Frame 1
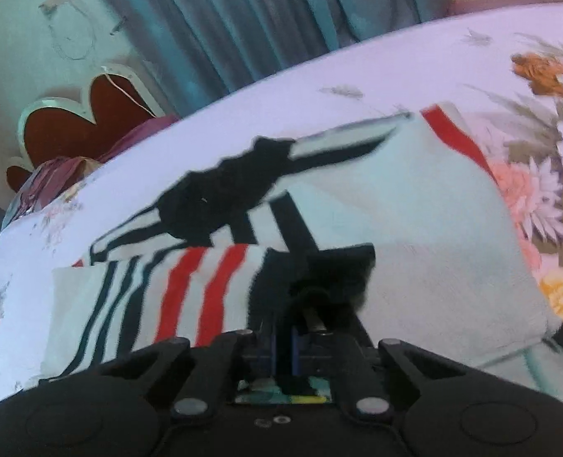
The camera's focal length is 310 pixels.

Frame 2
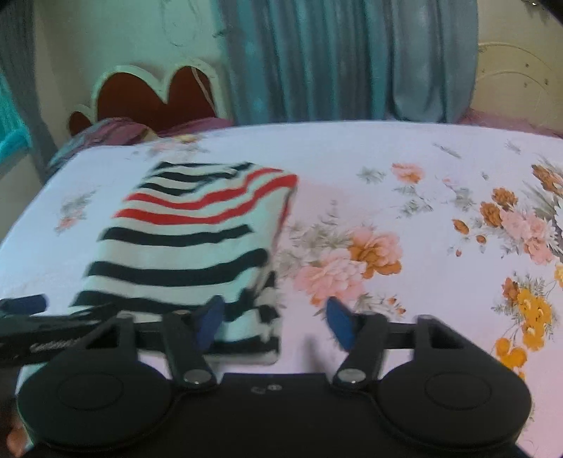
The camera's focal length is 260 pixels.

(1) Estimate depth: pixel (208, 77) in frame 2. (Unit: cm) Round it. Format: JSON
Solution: {"answer_cm": 136}
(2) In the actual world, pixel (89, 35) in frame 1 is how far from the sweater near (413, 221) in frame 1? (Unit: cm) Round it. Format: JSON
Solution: {"answer_cm": 177}
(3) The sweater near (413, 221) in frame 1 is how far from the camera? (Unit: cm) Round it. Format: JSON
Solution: {"answer_cm": 18}
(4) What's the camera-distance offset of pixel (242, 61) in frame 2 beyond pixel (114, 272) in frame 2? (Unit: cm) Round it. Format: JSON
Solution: {"answer_cm": 104}
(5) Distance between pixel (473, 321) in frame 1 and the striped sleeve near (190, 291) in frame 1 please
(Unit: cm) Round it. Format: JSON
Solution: {"answer_cm": 18}
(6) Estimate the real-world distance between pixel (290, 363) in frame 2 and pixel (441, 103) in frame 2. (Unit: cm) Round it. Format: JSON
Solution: {"answer_cm": 165}
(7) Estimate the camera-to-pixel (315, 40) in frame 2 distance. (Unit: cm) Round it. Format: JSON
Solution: {"answer_cm": 114}
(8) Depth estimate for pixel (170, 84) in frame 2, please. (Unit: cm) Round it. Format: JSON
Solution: {"answer_cm": 139}
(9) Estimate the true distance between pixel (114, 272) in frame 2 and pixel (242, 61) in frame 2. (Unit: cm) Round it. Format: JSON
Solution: {"answer_cm": 149}
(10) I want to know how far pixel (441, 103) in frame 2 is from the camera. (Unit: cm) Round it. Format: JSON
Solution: {"answer_cm": 118}
